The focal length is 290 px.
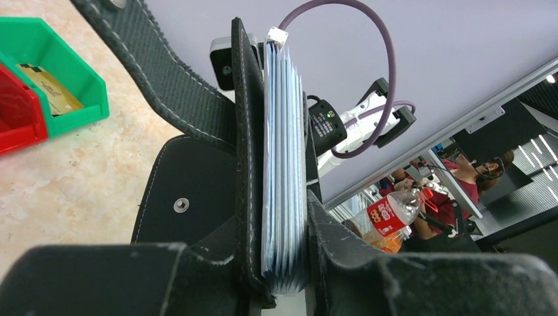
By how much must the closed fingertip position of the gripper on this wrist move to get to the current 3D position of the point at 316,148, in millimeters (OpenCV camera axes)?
(38, -30, 182)

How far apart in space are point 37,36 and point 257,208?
594 mm

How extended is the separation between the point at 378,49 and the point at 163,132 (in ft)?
1.979

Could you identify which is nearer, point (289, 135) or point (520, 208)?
point (289, 135)

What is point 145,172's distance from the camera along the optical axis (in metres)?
0.553

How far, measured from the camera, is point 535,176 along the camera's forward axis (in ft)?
13.948

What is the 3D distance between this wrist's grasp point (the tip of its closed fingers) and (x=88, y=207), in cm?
42.1

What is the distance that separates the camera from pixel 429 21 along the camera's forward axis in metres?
0.726

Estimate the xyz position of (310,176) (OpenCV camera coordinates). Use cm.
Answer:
(2.2, 1.6, 23.5)

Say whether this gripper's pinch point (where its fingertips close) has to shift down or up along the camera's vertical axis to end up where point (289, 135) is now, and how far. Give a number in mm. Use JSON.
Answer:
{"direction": "up", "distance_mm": 28}

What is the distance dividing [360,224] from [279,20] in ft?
2.195

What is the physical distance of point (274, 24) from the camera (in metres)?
0.797

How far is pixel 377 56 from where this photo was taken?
0.789 meters

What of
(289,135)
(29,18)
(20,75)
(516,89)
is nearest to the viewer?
(289,135)

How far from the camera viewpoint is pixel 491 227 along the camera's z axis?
13.993ft

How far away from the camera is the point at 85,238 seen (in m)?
0.408

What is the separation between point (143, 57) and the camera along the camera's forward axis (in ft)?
0.293

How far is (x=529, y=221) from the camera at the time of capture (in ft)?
12.938

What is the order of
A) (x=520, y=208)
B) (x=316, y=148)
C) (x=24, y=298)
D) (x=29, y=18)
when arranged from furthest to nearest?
(x=520, y=208) > (x=29, y=18) > (x=316, y=148) > (x=24, y=298)

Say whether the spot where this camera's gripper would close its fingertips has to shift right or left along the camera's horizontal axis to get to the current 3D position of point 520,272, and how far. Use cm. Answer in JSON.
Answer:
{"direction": "right", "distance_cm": 2.8}

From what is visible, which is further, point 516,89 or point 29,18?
point 516,89

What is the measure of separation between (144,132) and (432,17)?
75.5 centimetres

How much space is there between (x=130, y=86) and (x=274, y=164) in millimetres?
682

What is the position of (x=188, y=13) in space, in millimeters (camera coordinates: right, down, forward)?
(-278, -421, 823)

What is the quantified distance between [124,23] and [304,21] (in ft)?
2.564

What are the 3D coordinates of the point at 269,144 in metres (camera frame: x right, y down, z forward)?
(-0.005, -0.005, 0.106)

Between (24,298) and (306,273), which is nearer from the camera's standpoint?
(24,298)
